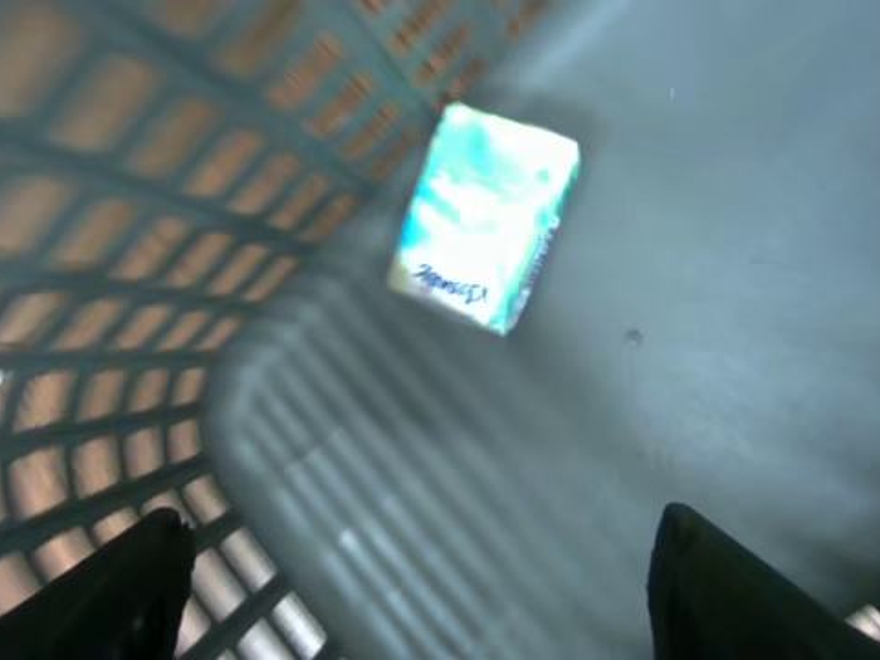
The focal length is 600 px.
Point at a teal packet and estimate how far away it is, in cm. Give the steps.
Position in the image: (501, 167)
Endpoints: (449, 312), (516, 124)
Size in the image = √((516 − 449)² + (312 − 124)²) = 200 px
Physical size ≈ 7.4 cm
Depth = focal length × physical size / size in the image = 600 × 7.4 / 200 = 22.2 cm
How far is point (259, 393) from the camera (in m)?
0.279
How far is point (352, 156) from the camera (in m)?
0.216
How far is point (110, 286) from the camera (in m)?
0.187
